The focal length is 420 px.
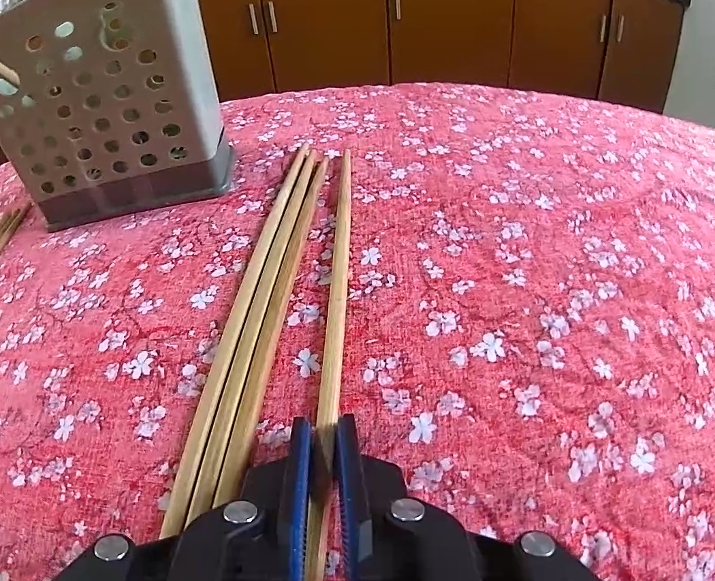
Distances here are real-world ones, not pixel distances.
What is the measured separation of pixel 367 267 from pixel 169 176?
0.126m

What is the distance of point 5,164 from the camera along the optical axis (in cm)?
31.1

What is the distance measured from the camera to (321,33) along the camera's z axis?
1.159m

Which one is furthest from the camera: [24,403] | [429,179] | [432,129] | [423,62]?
[423,62]

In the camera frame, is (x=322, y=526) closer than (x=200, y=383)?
Yes

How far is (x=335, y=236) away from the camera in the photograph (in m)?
0.191

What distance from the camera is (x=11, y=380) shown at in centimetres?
14.0

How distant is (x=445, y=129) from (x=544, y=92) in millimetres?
1382

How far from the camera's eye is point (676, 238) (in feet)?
0.640

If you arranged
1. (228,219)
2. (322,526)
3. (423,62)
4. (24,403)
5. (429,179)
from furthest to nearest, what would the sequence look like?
1. (423,62)
2. (429,179)
3. (228,219)
4. (24,403)
5. (322,526)

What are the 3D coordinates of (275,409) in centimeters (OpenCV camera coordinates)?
(-2.7, 4.0, 13.5)

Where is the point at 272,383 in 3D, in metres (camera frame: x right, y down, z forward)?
(-0.030, 0.032, 0.142)

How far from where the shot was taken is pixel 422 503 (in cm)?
7.7

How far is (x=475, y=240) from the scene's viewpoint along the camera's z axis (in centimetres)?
19.0

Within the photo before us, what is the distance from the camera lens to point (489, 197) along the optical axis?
21.4cm

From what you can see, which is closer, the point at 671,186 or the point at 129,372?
the point at 129,372

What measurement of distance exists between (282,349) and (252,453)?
0.137ft

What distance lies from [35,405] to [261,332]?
10.4 centimetres

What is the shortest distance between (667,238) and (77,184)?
344 mm

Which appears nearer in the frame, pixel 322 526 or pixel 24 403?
pixel 322 526

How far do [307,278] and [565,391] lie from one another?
112mm

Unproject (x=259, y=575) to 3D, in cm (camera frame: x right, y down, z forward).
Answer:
(-1.6, 4.9, 5.9)

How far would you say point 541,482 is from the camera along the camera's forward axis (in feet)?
0.368
